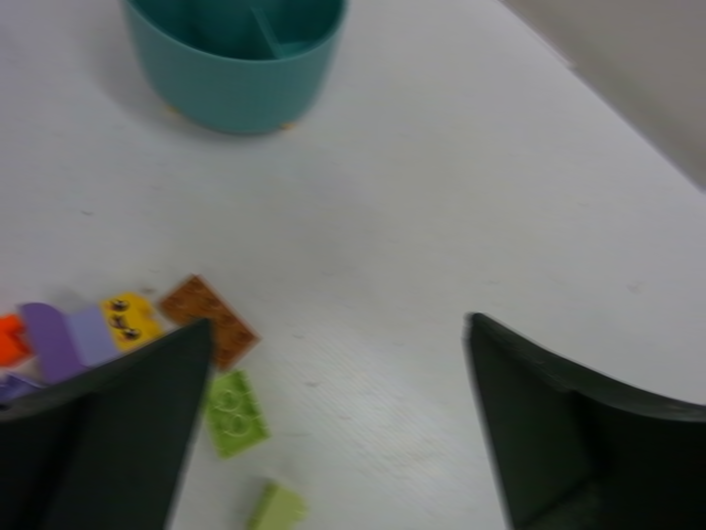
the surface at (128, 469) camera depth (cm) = 9.3
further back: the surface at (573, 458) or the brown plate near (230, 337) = brown plate near (230, 337)
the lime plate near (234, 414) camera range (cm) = 26.5
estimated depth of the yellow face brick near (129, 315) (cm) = 25.8
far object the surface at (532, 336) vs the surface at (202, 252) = surface at (532, 336)
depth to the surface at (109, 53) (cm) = 34.3
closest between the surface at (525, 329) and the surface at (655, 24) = surface at (525, 329)
